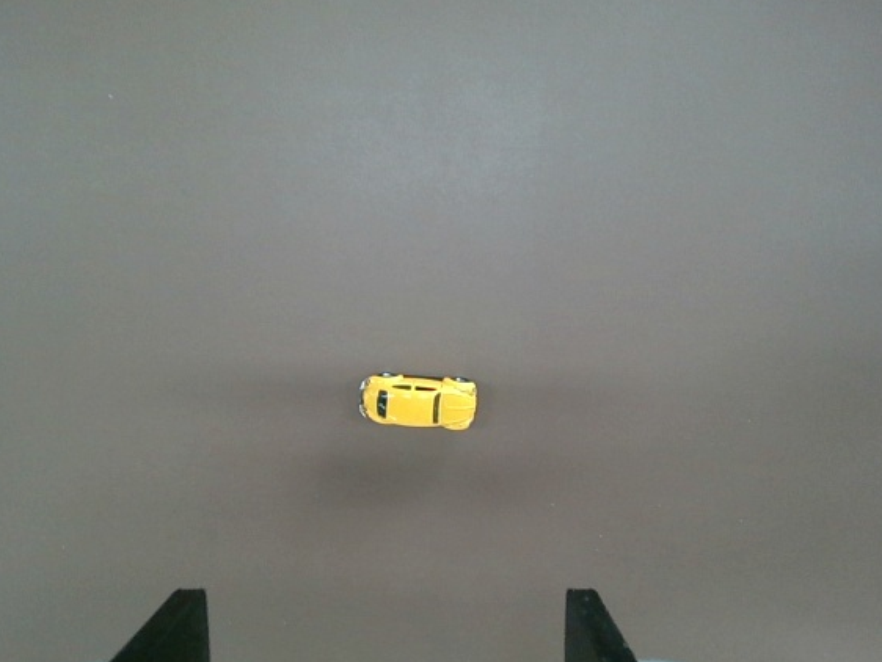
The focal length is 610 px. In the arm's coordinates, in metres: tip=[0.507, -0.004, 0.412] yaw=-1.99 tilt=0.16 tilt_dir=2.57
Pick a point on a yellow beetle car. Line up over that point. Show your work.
Yellow beetle car: at (418, 402)
Spot straight below the gripper: (426, 329)
Error right in the picture ≈ -0.008 m
Error up in the picture ≈ -0.061 m
Picture right, in the arm's axes = (cos(yaw), sin(yaw)) = (cos(-1.99), sin(-1.99)) = (-0.407, -0.913)
Picture up, in the arm's axes = (-sin(yaw), cos(yaw)) = (0.913, -0.407)
Move = error right · picture right + error up · picture up = -0.008 · (-0.407, -0.913) + (-0.061) · (0.913, -0.407) = (-0.052, 0.032) m
Goal = tip + move = (0.507, -0.004) + (-0.052, 0.032) = (0.455, 0.028) m
Length of the move = √((-0.052)² + 0.032²) = 0.061 m
Already lined up (within 0.02 m)? 0.061 ≥ 0.02, so no
